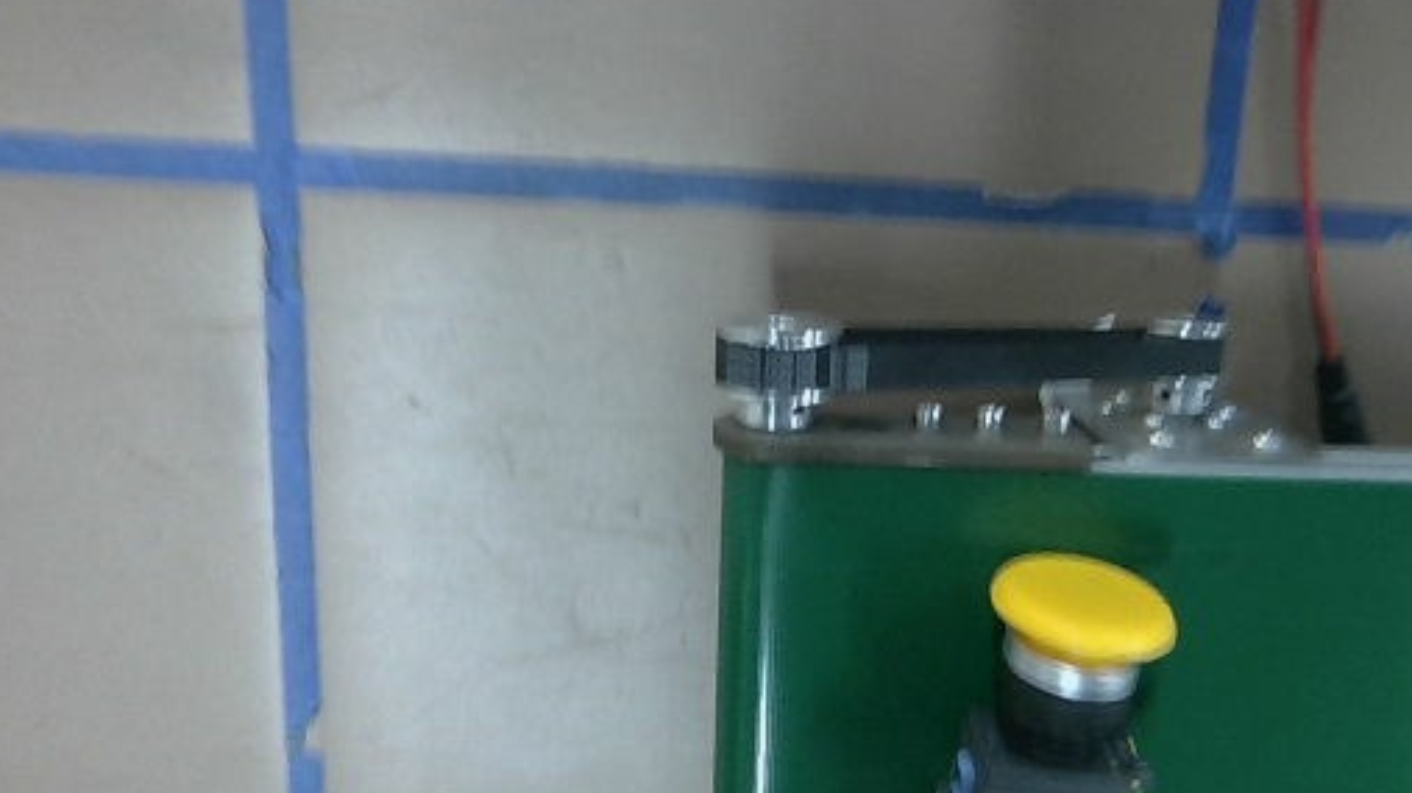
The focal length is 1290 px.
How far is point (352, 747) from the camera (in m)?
0.356
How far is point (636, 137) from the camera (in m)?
0.323
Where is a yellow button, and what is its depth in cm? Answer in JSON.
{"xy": [1084, 613], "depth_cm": 27.0}
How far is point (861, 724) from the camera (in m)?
0.289
